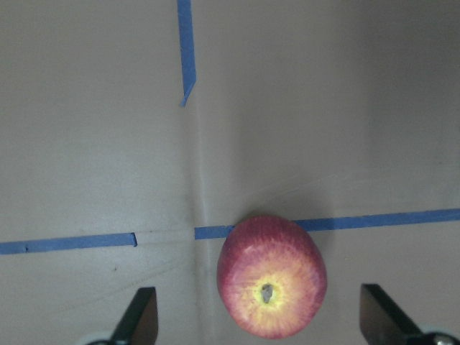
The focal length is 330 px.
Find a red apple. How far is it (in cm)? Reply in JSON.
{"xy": [272, 283], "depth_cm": 20.7}
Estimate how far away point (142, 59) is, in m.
0.24
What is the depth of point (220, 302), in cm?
27.3
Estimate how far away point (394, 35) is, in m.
0.25
